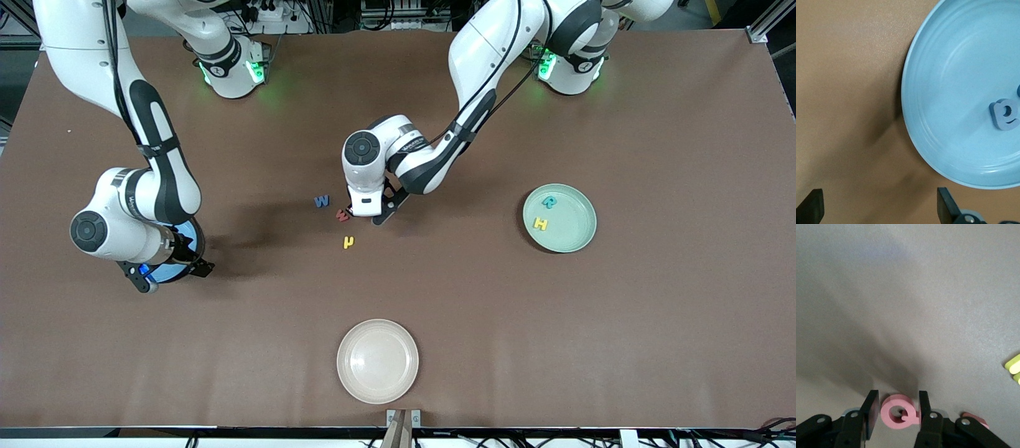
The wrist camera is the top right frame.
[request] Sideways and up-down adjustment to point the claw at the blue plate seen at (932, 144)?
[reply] Right by 50mm / up by 33mm.
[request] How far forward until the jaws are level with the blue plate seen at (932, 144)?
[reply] 31mm.
